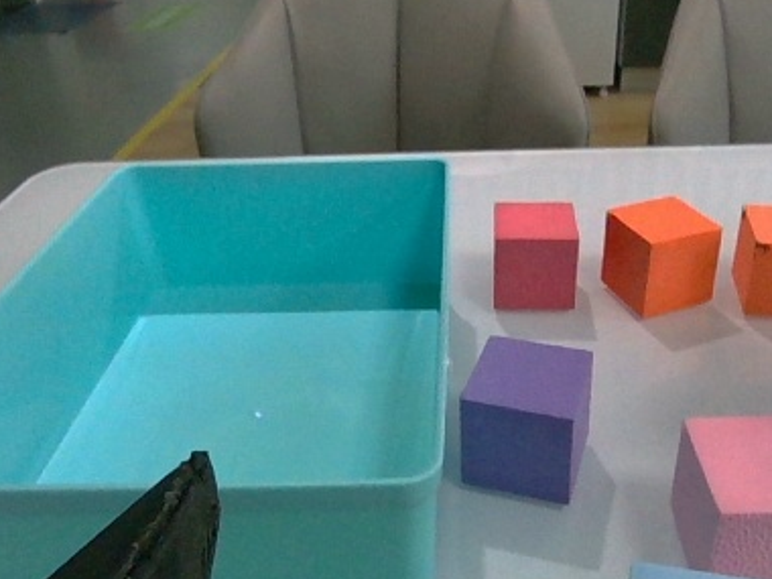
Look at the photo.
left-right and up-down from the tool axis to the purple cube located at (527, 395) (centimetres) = 3 right / 18 down
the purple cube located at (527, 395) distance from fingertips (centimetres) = 31
